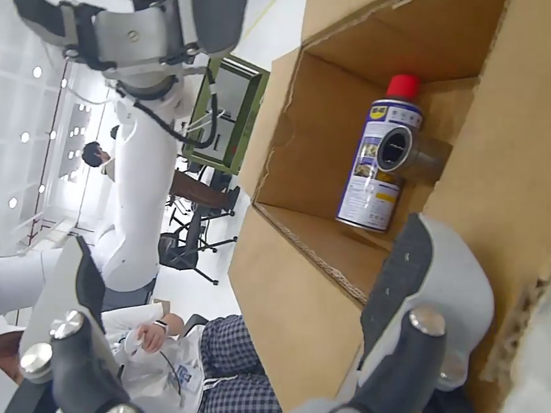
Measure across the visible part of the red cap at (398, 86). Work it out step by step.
Real span ~ 3.9 cm
Edges: (388, 85), (418, 89)
Apparent span = sqrt((418 - 388)**2 + (89 - 85)**2) = 30 px
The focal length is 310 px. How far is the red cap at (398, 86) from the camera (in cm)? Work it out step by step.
Depth = focal length * real span / apparent span = 310 * 3.9 / 30 = 40.3 cm
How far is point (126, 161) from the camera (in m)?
0.409
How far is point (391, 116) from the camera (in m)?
0.358
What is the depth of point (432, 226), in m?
0.089
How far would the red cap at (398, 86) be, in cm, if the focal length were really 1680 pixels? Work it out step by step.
Depth = focal length * real span / apparent span = 1680 * 3.9 / 30 = 218.4 cm
